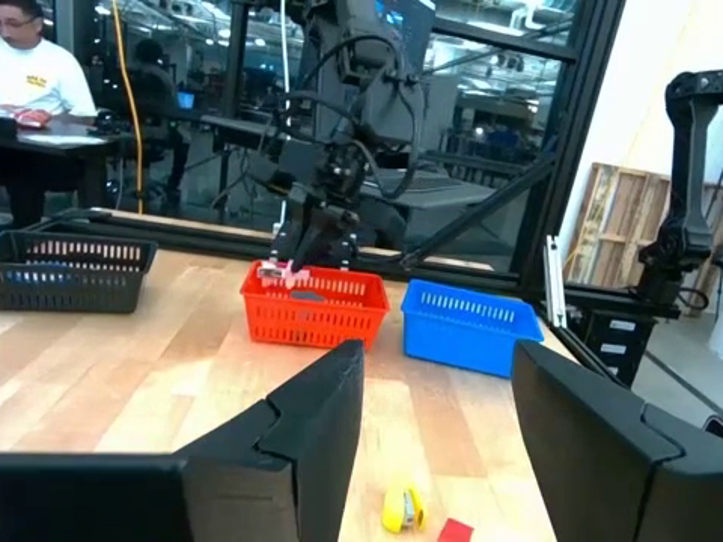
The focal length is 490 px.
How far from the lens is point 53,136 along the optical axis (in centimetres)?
172.5

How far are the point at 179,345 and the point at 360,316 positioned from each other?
0.590 feet

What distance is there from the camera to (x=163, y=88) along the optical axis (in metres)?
2.748

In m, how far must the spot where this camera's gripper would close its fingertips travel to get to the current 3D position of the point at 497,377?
0.447

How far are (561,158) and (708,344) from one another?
2966mm

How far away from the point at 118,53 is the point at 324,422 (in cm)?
315.2

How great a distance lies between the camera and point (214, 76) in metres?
2.787

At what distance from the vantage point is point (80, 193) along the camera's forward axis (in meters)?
1.934

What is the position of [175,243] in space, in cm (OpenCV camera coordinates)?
(-28.2, -4.2, 76.0)

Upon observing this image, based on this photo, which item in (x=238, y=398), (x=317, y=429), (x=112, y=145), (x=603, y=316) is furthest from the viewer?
(x=112, y=145)

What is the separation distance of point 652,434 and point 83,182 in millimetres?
2190

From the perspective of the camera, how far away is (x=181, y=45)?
274.3 cm

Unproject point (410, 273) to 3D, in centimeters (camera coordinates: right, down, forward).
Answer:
(8.0, 0.4, 78.2)

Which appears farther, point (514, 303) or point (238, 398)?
point (514, 303)

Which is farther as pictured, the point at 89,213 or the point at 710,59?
the point at 710,59

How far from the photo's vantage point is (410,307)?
0.580 meters

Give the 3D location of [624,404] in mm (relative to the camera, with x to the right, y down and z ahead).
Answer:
(40, 20, 71)

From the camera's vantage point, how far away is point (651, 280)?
82.7 cm

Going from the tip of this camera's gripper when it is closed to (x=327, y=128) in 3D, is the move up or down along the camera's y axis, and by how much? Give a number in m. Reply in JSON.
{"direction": "up", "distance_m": 0.169}

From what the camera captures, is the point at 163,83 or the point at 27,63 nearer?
the point at 27,63

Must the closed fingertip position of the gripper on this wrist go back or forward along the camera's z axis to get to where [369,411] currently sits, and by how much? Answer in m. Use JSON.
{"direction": "forward", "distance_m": 0.323}

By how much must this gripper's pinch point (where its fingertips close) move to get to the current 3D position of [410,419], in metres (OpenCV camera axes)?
(0.027, 0.111, 0.319)

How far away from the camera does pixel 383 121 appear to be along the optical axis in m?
0.477

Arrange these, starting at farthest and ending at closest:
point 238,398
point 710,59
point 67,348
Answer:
point 710,59, point 67,348, point 238,398

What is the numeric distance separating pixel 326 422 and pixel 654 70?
3397 mm

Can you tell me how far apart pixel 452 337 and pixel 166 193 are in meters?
2.511

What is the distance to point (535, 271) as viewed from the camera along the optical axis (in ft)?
2.563
